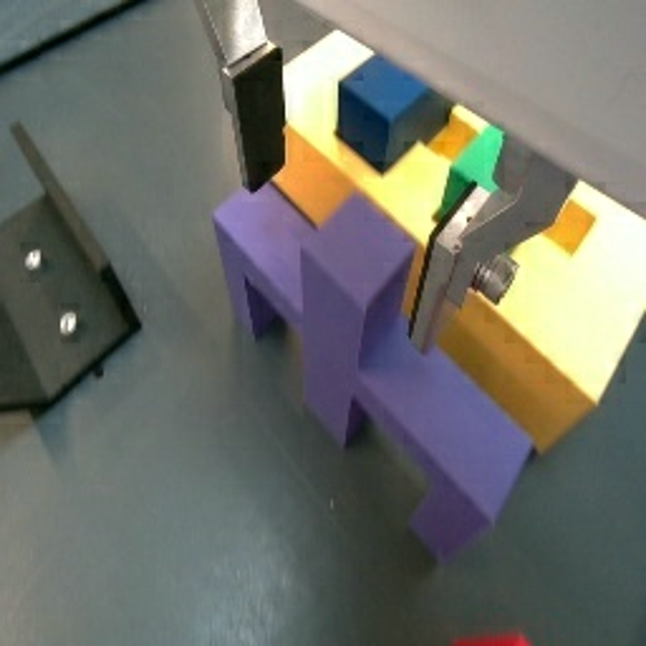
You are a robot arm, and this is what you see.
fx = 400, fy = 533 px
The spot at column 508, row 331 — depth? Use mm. approx. 184 millimetres
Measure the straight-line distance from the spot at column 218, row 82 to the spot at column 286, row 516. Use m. approx. 0.287 metres
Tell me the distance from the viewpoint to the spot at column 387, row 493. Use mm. approx. 204 millimetres
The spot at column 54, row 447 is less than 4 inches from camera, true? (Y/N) N
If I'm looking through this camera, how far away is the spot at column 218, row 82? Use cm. approx. 34.8 centimetres
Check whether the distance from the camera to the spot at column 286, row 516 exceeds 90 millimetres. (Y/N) Y
